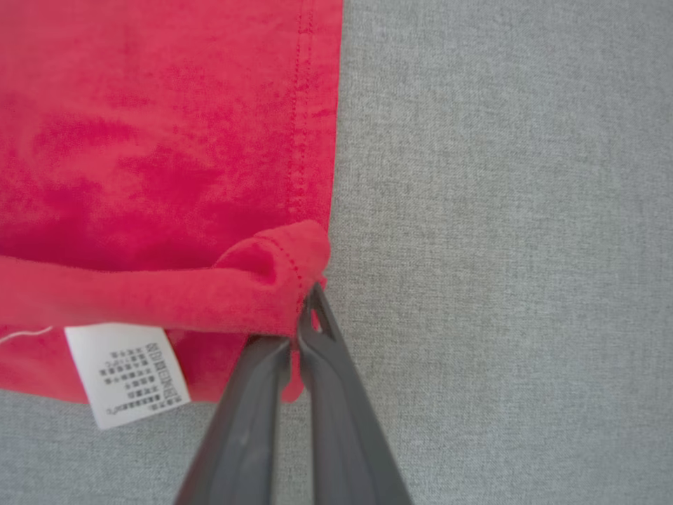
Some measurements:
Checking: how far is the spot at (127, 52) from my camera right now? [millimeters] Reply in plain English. The estimated depth of the spot at (127, 52) from the camera is 124 millimeters.
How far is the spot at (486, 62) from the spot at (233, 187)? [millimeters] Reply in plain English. The straight-line distance between the spot at (486, 62) and the spot at (233, 187) is 126 millimeters.
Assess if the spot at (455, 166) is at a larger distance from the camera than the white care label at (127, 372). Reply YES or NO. YES
